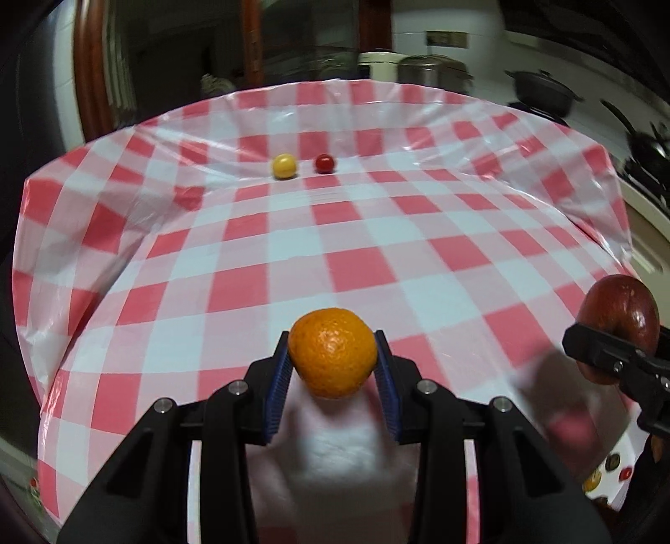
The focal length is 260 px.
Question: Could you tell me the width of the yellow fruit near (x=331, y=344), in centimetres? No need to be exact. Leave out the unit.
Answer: 3

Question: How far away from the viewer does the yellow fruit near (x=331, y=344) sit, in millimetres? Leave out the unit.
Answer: 91

